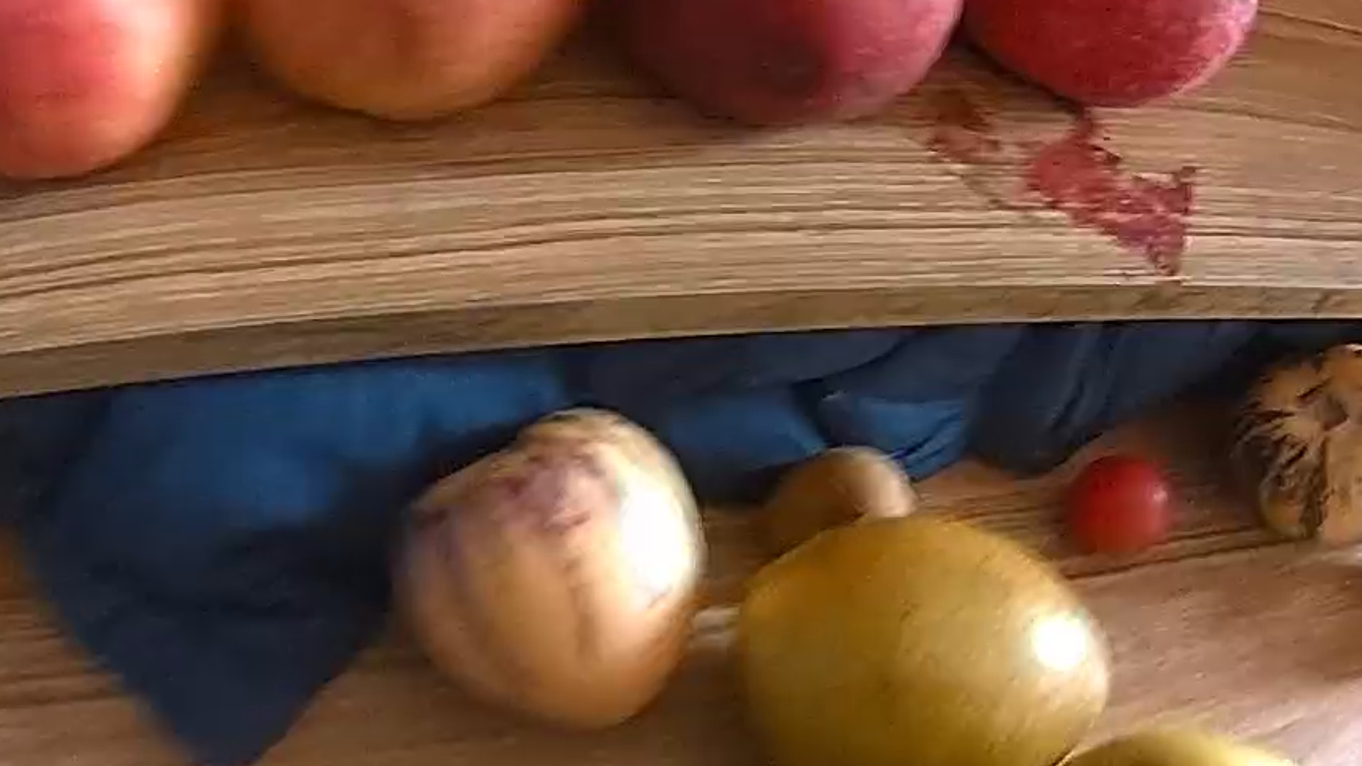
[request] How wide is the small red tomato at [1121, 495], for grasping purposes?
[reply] Maybe 2.5 cm.
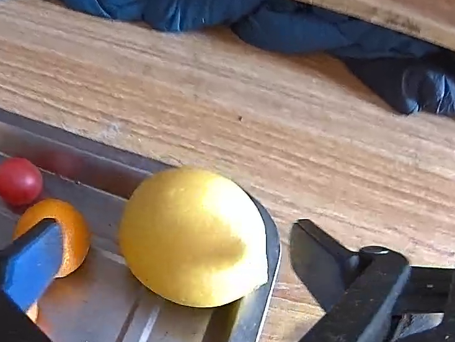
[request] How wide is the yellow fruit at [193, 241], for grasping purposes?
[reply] Maybe 5.8 cm.
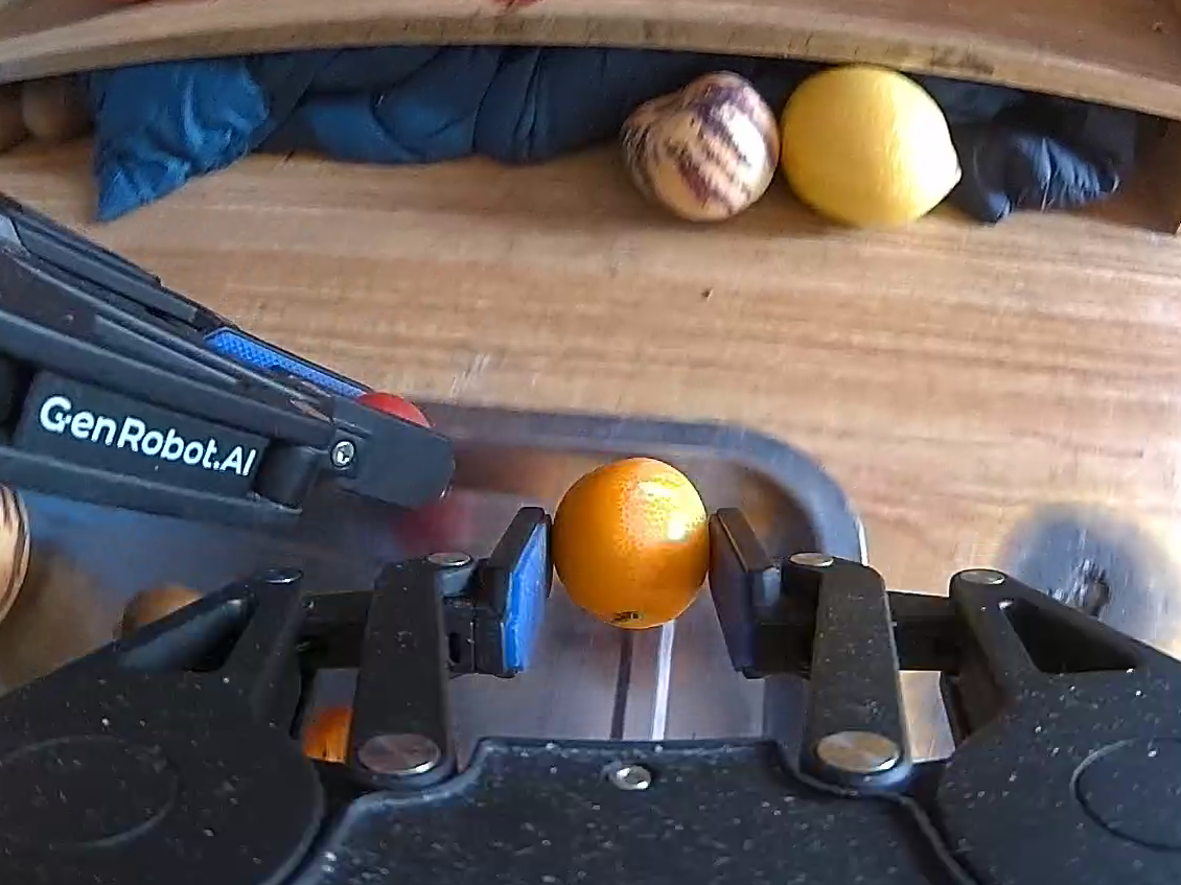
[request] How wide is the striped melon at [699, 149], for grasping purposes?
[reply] Maybe 4.9 cm.
